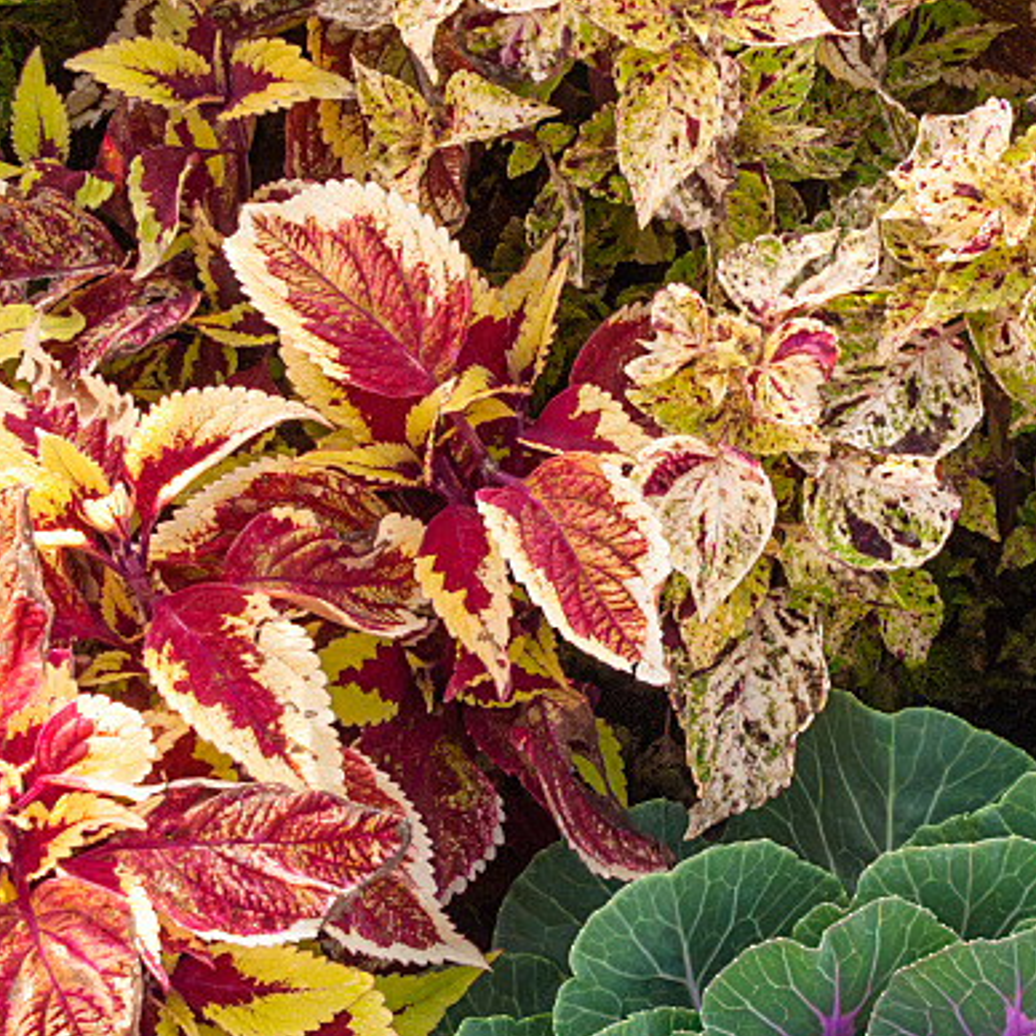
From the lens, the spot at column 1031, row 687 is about 131 cm away.
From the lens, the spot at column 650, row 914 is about 105 cm away.
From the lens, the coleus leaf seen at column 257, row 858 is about 92 cm away.
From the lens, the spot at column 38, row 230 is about 108 cm away.
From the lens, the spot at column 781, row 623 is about 109 cm away.
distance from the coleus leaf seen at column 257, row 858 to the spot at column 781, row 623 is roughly 23 cm
